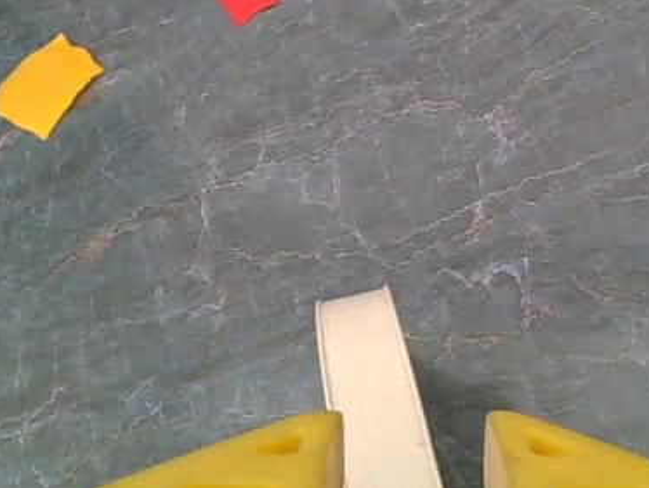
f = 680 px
> How far from the camera would you say the table near <635, 124> is? Measure in cm. Digits only.
26.8
> How far from the camera would you say the brush near <375, 419> is? Measure in cm. Digits only.
16.4
> How far from the camera would you say the point at <472, 384> is? Measure in cm. Digits only.
25.8
> How far from the camera would you say the scraps near <45, 84> is? Measure in cm. Digits only.
42.4
> How far from the camera would you say the point at <104, 231> is? Measure in cm. Digits only.
36.2
> How far from the camera would you say the point at <504, 233> is? Measure in cm. Digits only.
27.5
> What is the Euclidean distance between the scraps near <45, 84> and the point at <504, 233>? Measure in cm. Digits only.
29.7
